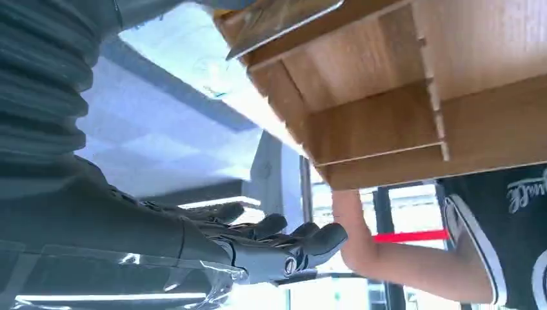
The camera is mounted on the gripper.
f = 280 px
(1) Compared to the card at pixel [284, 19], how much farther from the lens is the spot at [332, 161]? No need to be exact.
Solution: around 12 centimetres
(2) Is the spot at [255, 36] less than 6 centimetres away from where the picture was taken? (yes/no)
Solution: no
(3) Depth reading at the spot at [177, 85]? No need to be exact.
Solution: around 174 centimetres
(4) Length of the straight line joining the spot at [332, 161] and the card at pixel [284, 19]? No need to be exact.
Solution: around 14 centimetres
